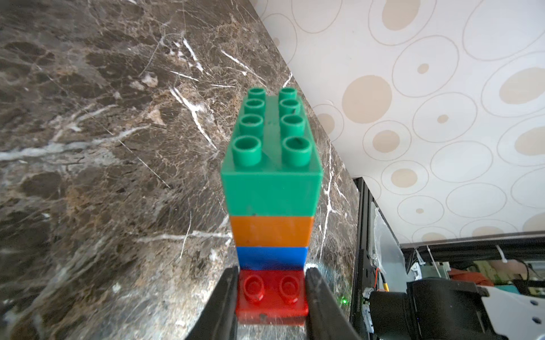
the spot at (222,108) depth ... 0.234 meters
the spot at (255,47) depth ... 0.338 meters
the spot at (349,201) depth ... 0.435 meters
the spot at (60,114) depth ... 0.126 meters
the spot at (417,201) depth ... 0.533 meters
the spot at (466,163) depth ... 0.441 meters
